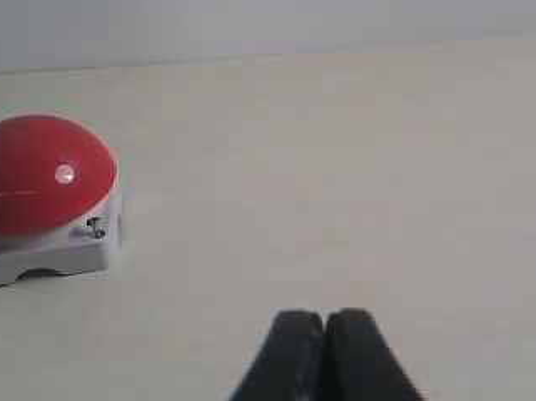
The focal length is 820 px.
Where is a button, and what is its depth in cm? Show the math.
Location: (32, 179)
Edges: (23, 116), (42, 271)
Apparent size = √((42 − 23)² + (271 − 116)²) = 156 px
True size ≈ 8.6 cm
Distance from the camera = focal length × true size / apparent size = 820 × 8.6 / 156 = 45.2 cm
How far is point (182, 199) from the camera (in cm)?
51.3
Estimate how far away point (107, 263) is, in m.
0.459
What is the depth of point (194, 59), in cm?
69.8
